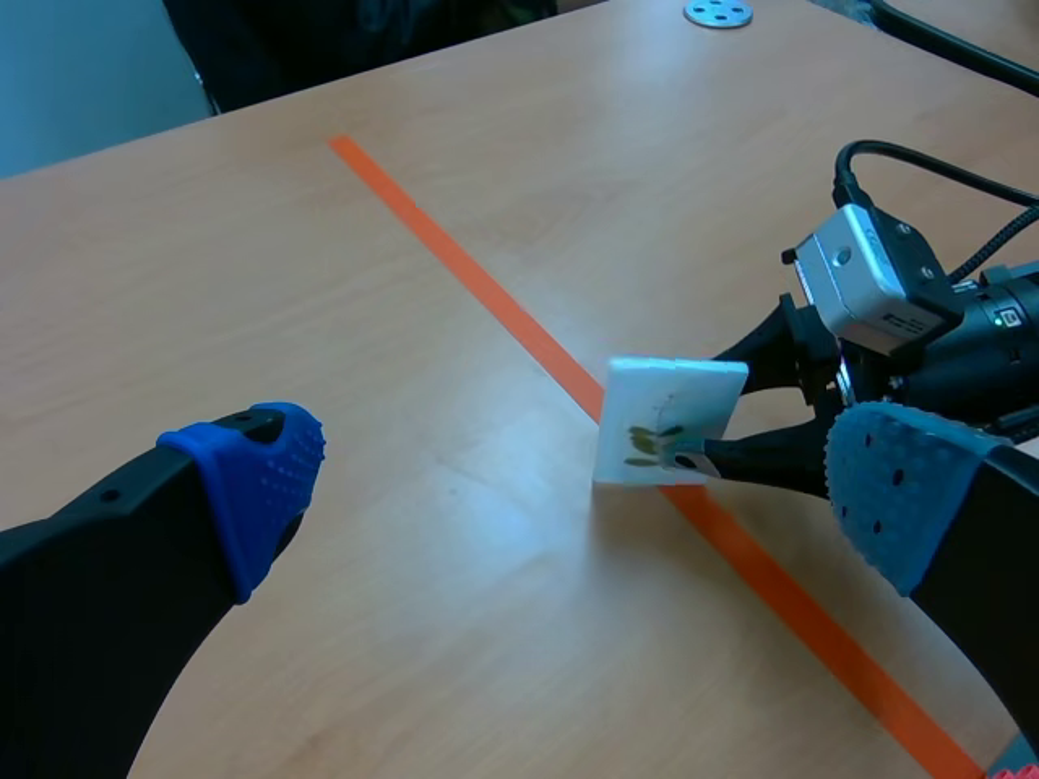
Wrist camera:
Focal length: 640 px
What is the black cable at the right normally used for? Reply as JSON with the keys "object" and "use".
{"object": "black cable", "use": "carrying power or data to a device"}
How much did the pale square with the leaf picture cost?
Can't tell from the photo.
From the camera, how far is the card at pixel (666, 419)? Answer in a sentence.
The card at pixel (666, 419) appears at a camera distance of 11.7 in.
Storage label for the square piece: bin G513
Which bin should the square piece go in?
Bin G513
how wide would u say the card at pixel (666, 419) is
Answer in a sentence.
A grasp on the card at pixel (666, 419) requires a jaw opening of about 2.3 in.
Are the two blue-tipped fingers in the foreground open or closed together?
They are open, with a wide gap between them.
